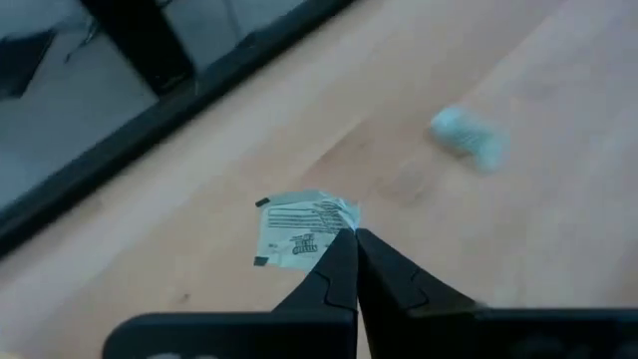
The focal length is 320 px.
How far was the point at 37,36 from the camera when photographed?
1.950m

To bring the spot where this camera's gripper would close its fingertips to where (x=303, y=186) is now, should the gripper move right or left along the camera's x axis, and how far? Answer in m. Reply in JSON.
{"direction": "left", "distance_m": 0.023}

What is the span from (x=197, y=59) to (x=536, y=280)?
73.56 inches

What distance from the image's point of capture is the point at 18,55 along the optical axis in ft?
6.156

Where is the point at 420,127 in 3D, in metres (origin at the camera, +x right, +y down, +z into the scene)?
(0.076, -0.043, 0.250)

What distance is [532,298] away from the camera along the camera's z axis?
18.1 centimetres

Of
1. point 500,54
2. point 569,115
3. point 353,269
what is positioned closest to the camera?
point 353,269

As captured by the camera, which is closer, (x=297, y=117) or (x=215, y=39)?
(x=297, y=117)

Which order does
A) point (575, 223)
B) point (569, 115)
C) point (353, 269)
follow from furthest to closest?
point (569, 115), point (575, 223), point (353, 269)

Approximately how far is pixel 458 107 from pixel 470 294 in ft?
0.474

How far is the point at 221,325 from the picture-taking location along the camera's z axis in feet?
0.114

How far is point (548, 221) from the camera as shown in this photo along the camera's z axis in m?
0.202

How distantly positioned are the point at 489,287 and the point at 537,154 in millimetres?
106

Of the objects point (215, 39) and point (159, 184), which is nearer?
point (159, 184)

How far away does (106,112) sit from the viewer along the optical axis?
1557 millimetres

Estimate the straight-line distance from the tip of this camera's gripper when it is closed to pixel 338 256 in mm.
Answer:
27

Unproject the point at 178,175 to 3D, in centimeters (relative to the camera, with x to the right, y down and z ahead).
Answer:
(-11.1, -0.6, 25.0)

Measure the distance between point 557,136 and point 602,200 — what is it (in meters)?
0.054

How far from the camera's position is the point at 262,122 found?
269mm

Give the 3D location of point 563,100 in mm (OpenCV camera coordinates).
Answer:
(187, -64, 247)

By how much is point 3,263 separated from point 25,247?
0.016 metres

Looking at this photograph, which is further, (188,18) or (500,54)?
(188,18)

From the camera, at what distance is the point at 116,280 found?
0.212 metres

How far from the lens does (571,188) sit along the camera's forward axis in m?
0.211

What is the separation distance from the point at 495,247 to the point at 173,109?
0.860 ft

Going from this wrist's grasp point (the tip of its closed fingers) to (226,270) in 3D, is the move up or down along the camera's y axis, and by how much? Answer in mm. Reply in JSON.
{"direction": "down", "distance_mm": 38}

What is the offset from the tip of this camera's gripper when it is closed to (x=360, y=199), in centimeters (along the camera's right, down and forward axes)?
(1.6, -0.7, 11.4)
